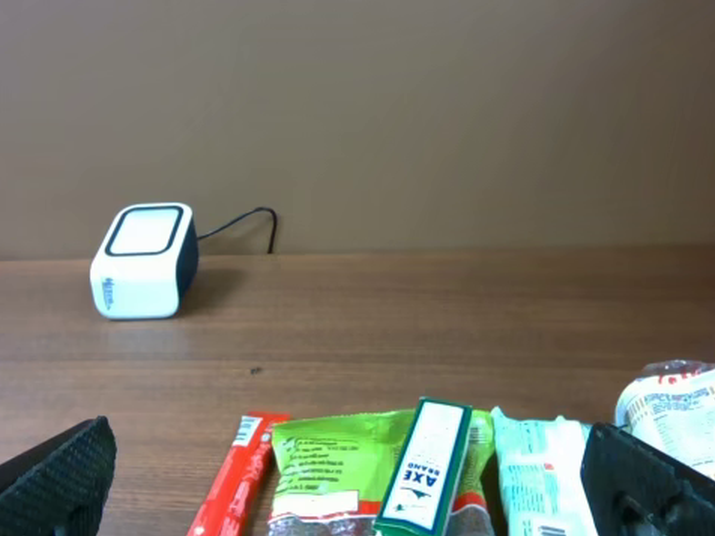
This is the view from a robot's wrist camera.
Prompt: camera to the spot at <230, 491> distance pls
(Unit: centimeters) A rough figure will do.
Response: 29 cm

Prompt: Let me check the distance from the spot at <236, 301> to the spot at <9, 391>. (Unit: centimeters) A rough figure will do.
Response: 22 cm

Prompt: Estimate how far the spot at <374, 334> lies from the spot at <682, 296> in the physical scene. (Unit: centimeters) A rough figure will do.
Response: 32 cm

